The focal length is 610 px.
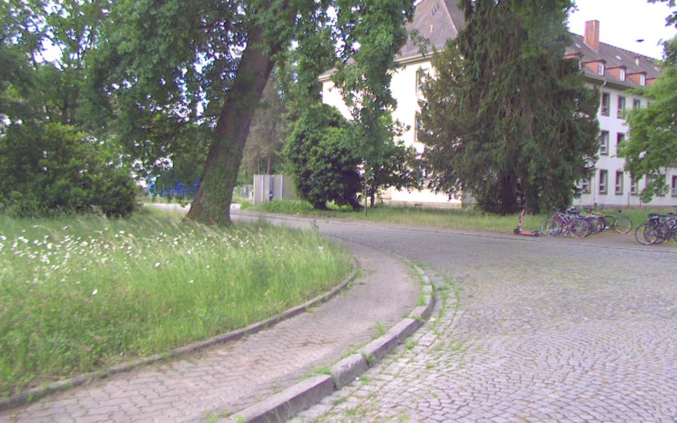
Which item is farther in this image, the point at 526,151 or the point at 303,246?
the point at 526,151

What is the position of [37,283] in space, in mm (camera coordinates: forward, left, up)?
(5204, 2661, -617)

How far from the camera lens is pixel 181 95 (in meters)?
19.4

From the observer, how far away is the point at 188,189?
2117 cm

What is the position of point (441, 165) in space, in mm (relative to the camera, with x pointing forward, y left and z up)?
(33475, -5520, 2423)

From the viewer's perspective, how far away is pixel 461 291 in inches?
405

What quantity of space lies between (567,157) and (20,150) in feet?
80.5

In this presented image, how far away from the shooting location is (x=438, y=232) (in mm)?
23675

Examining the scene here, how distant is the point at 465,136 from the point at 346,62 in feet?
66.7

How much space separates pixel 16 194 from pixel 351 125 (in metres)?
13.6

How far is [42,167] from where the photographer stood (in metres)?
21.3

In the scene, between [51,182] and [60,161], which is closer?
[51,182]

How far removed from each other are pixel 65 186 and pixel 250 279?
51.4 feet

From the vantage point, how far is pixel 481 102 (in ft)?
107

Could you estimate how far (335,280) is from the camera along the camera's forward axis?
31.0 ft

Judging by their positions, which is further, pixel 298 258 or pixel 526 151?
pixel 526 151

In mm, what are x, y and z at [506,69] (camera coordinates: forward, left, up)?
(30119, -8161, 6693)

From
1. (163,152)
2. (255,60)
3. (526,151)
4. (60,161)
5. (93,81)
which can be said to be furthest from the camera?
(526,151)

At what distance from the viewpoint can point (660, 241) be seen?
21927mm

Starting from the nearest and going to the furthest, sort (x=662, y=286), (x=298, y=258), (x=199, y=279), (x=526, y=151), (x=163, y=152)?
(x=199, y=279)
(x=298, y=258)
(x=662, y=286)
(x=163, y=152)
(x=526, y=151)

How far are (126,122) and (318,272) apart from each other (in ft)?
25.6

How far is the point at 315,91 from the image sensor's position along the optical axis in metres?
13.1

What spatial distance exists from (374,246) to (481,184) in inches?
617
